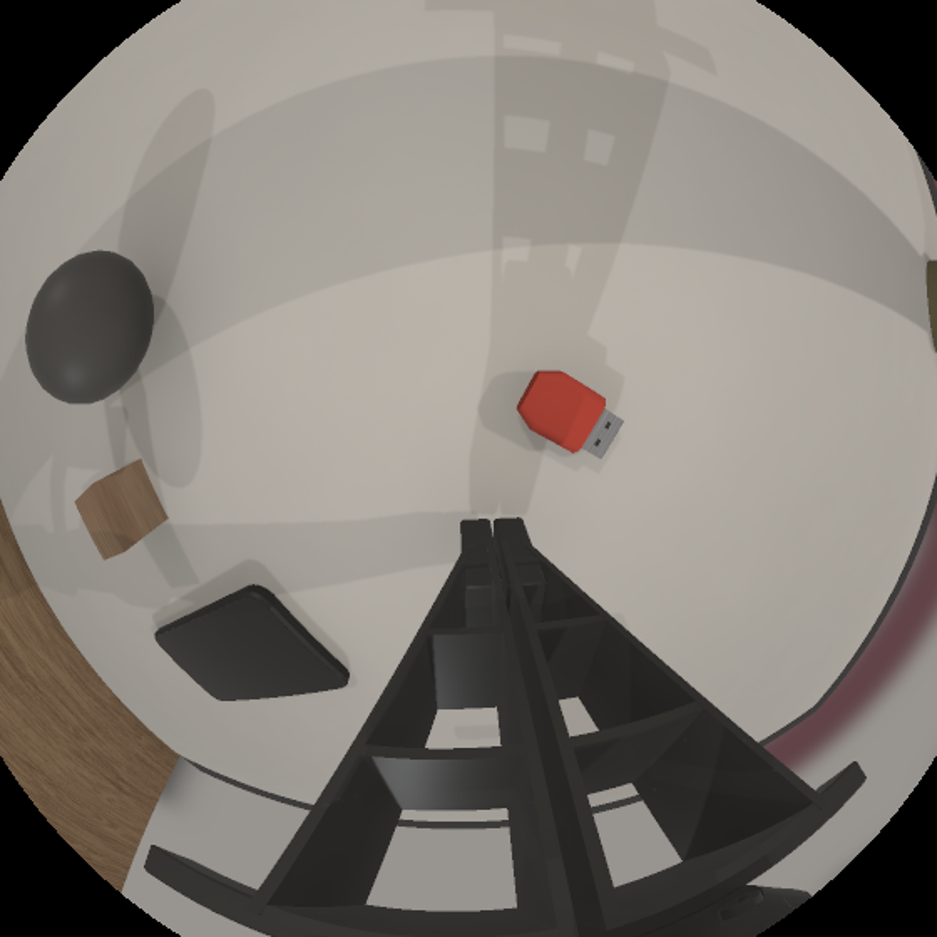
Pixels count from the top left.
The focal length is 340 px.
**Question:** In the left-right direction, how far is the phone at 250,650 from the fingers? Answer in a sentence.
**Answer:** To be in line with the phone at 250,650, the fingertips should slide 12.0 cm to the left.

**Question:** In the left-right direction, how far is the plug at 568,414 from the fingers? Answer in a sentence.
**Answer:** To be in line with the plug at 568,414, the fingertips should slide 2.1 cm to the right.

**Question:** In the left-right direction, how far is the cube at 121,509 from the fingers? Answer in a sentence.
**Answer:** To be in line with the cube at 121,509, the fingertips should slide 15.5 cm to the left.

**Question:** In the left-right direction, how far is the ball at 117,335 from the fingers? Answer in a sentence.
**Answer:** To be in line with the ball at 117,335, the fingertips should slide 11.8 cm to the left.

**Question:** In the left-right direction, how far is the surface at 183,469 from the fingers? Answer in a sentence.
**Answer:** To be in line with the surface at 183,469, the fingertips should slide 12.7 cm to the left.

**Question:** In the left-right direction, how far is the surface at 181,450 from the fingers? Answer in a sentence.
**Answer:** To be in line with the surface at 181,450, the fingertips should slide 12.5 cm to the left.

